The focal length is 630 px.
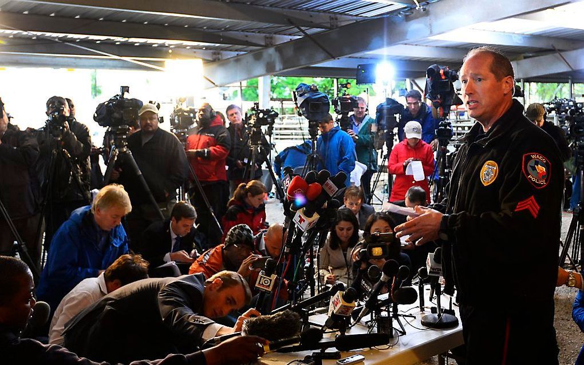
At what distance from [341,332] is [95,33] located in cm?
537

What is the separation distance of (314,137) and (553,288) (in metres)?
4.10

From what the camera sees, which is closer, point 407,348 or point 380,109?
point 407,348

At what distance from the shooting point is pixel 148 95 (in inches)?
464

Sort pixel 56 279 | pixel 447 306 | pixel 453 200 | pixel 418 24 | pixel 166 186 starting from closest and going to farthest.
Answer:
pixel 453 200
pixel 447 306
pixel 56 279
pixel 166 186
pixel 418 24

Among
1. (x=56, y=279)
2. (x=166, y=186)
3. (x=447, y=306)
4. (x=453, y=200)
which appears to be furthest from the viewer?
(x=166, y=186)

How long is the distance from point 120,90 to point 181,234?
1.49 meters

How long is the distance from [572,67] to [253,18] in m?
6.46

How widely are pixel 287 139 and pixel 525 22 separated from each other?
203 inches

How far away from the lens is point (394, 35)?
265 inches

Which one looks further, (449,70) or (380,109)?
(380,109)

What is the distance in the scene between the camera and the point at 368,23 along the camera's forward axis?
274 inches

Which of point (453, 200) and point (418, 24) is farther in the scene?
point (418, 24)

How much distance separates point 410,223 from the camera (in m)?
2.06

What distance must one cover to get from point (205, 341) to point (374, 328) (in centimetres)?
74

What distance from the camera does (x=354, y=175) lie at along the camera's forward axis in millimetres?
6328

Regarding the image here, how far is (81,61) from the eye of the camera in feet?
27.8

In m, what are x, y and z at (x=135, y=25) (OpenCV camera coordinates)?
(-1.75, -1.76, 7.09)

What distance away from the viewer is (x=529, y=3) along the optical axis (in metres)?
5.43

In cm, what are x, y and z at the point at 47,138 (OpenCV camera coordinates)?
(-194, -35, 501)

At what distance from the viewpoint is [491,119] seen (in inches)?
85.0

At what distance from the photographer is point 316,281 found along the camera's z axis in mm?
4219

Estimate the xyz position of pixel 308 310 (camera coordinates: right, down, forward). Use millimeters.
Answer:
(69, 525, 2580)
